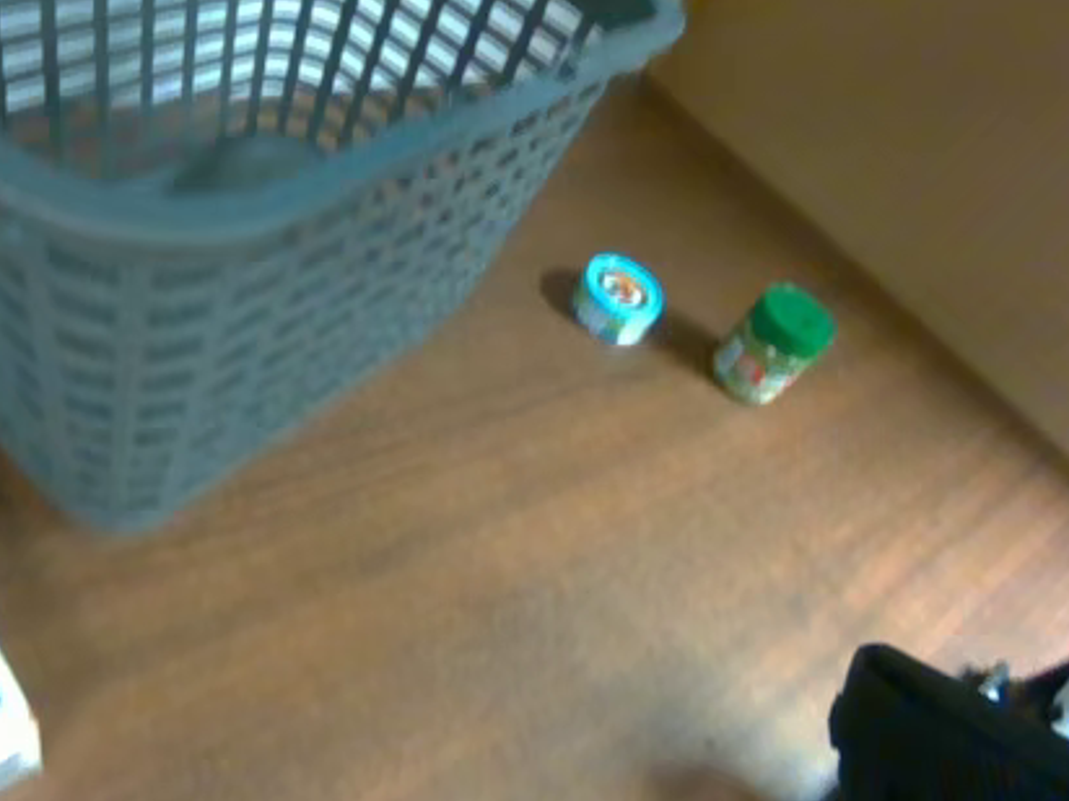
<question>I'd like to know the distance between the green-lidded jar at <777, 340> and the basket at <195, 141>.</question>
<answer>About 0.49 meters</answer>
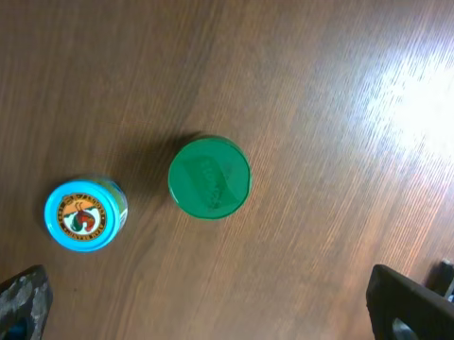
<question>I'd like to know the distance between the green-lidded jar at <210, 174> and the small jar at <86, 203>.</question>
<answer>About 0.14 meters</answer>
